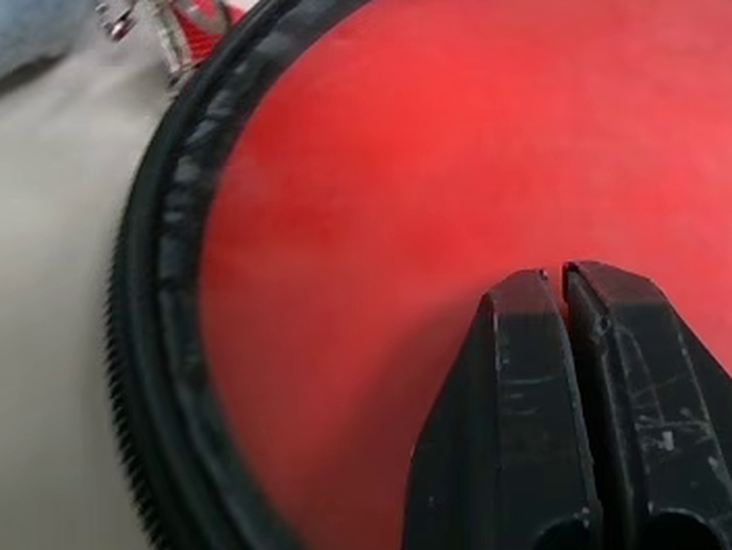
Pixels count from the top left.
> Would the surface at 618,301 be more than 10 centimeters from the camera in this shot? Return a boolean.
False
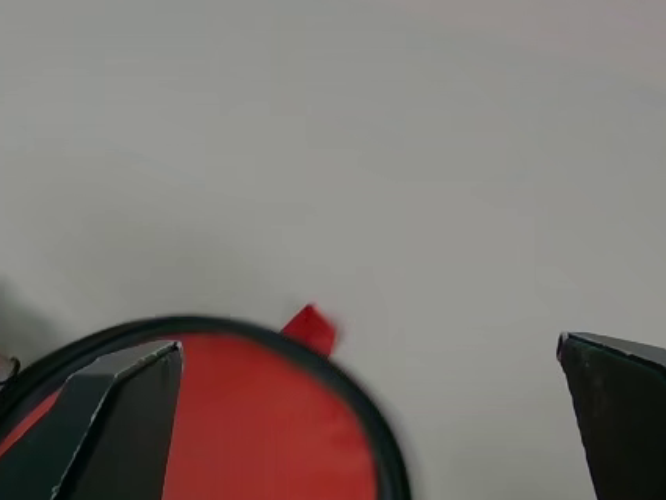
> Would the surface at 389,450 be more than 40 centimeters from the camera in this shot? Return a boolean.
False
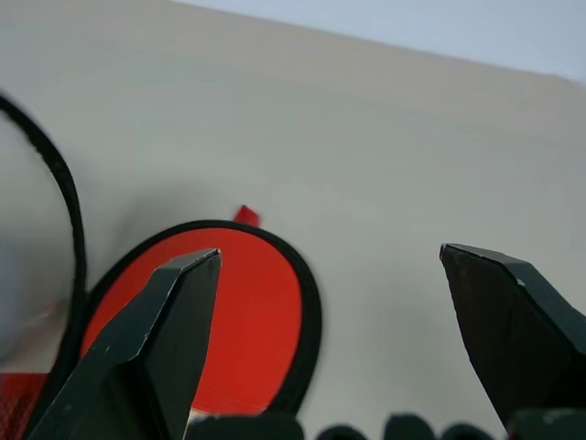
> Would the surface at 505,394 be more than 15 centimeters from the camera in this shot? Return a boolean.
False
